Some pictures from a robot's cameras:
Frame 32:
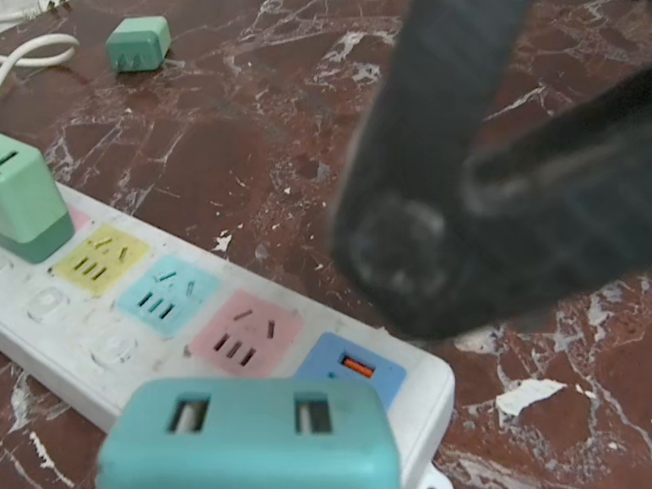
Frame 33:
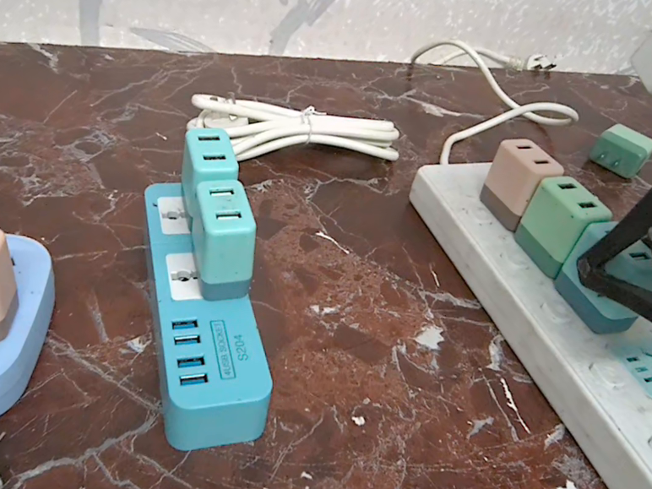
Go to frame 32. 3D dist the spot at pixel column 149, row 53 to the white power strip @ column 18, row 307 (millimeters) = 264
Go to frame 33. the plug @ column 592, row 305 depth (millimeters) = 343
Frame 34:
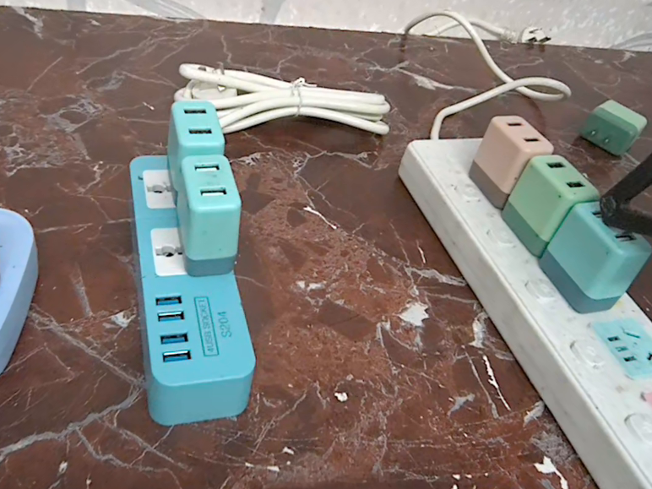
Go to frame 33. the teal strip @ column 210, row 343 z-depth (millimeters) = 280
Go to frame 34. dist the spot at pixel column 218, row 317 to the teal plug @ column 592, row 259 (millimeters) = 208
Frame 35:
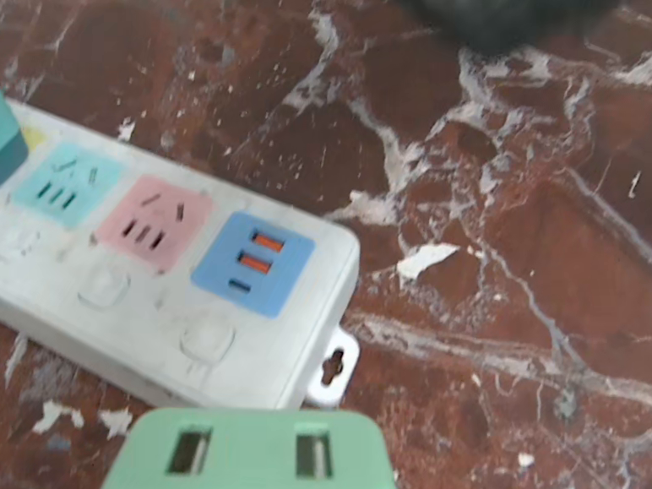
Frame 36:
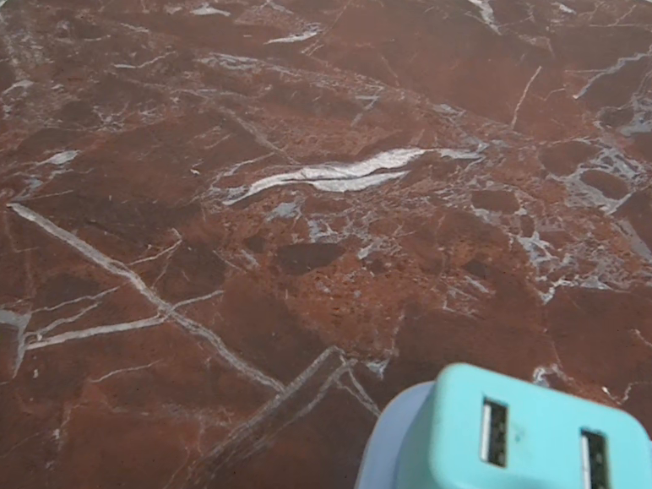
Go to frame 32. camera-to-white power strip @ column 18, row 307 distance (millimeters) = 234
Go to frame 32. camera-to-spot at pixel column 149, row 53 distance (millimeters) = 437
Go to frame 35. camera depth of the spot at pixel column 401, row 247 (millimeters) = 246
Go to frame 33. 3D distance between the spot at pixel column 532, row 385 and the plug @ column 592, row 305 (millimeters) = 54
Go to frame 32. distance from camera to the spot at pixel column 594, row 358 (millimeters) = 245
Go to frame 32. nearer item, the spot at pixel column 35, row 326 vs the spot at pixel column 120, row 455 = spot at pixel column 120, row 455
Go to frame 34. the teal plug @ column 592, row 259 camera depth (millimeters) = 333
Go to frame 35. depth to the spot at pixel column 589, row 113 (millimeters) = 301
